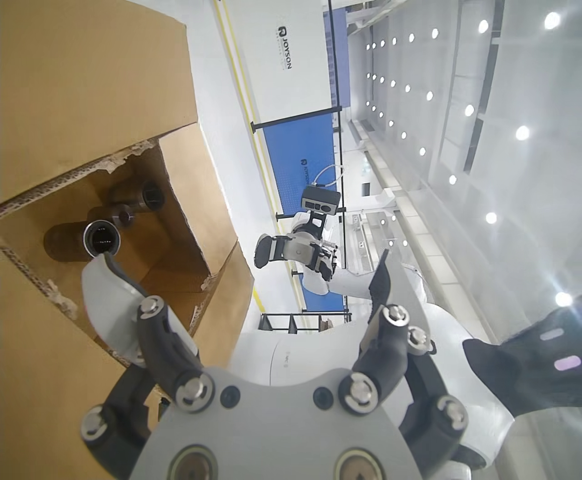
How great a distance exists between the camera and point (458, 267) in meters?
4.87

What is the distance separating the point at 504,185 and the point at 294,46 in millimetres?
4084

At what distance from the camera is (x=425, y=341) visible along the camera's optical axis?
0.08m

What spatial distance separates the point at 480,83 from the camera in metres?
3.41

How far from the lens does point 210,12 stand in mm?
1974

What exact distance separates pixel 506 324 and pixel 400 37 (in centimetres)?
671.1

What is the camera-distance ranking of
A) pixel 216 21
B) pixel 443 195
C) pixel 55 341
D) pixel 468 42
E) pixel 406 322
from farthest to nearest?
1. pixel 443 195
2. pixel 468 42
3. pixel 216 21
4. pixel 55 341
5. pixel 406 322

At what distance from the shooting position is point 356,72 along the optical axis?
5.66m

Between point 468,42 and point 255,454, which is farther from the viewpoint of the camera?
point 468,42

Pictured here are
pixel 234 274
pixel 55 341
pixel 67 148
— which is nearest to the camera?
pixel 55 341

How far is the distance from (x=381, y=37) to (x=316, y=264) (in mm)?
7348

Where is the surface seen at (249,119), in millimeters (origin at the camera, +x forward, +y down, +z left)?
(2858, -1658, 380)

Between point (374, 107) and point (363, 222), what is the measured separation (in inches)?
131.02

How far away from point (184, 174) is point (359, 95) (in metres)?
7.46

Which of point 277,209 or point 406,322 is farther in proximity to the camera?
point 277,209

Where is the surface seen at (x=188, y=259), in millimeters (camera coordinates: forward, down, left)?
(421, 30, 174)

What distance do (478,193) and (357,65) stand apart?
4.42m

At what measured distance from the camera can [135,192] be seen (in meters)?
0.33

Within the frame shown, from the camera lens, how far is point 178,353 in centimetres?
6.8

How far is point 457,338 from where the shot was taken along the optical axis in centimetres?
39.6

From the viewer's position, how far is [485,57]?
317.1 centimetres

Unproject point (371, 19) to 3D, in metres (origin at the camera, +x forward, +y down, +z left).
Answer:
(4.556, -5.106, -2.129)

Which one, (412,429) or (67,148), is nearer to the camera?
(412,429)
